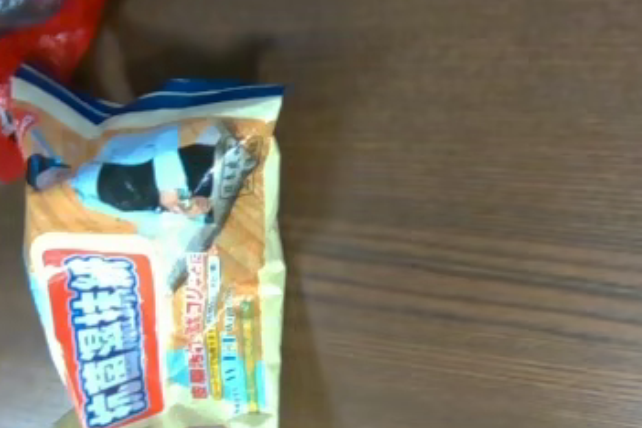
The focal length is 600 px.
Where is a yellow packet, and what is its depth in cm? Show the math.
Pixel: (152, 235)
Endpoints: (36, 303), (281, 300)
Size in the image = sqrt((281 - 36)**2 + (303 - 300)**2) = 245 px
True size ~ 10.0 cm
Distance = focal length * true size / size in the image = 600 * 10.0 / 245 = 24.5 cm
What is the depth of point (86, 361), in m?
0.25
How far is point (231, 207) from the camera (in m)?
0.23
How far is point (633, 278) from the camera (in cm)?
22.3
